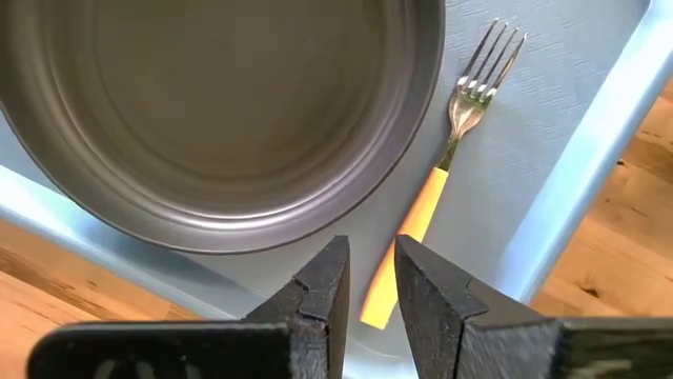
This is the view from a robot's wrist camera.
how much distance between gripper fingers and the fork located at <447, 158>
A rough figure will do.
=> Approximately 13cm.
